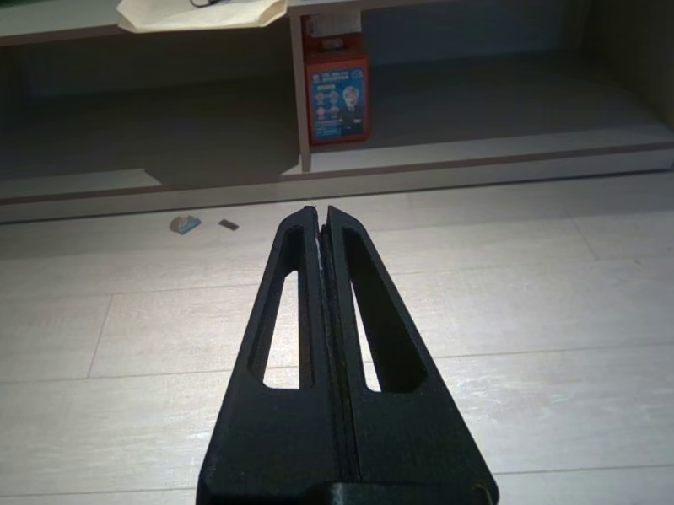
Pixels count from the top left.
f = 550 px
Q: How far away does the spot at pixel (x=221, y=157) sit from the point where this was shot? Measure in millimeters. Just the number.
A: 1229
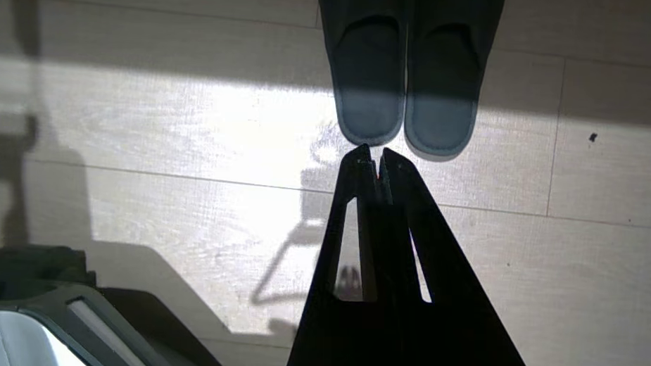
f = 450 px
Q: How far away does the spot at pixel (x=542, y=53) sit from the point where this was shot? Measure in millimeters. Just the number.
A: 539
